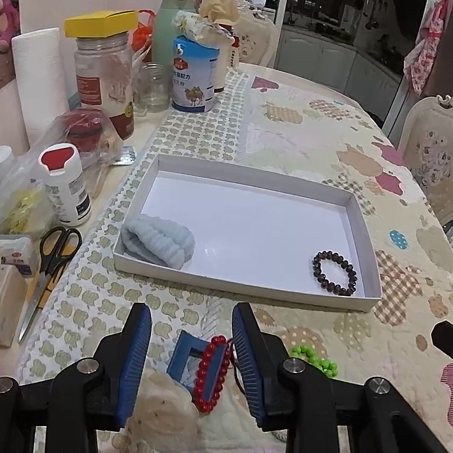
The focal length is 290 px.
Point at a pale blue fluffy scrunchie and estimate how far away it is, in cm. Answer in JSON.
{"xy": [157, 240], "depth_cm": 33.0}
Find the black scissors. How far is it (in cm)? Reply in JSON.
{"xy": [54, 261], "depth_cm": 33.6}
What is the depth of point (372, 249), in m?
0.354
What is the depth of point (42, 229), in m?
0.357
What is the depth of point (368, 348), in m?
0.293
